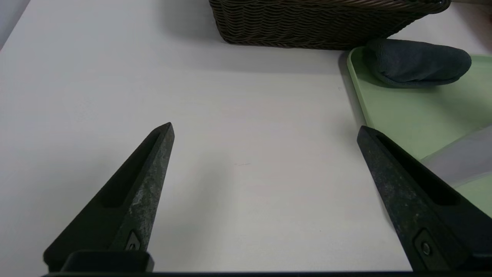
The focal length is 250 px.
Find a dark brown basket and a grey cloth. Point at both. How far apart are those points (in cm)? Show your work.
Dark brown basket: pixel (318, 24), depth ≈ 30.5 cm
Grey cloth: pixel (409, 64), depth ≈ 30.2 cm
Difference across the image ≈ 12.2 cm
Depth difference = 30.5 - 30.2 = 0.3 cm
Total distance = √(difference across the image² + depth difference²) = √(12.2² + 0.3²) = 12.2 cm
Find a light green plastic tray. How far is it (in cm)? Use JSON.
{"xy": [424, 117], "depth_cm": 31.5}
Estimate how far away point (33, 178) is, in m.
0.222
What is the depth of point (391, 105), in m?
0.317
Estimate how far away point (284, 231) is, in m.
0.227
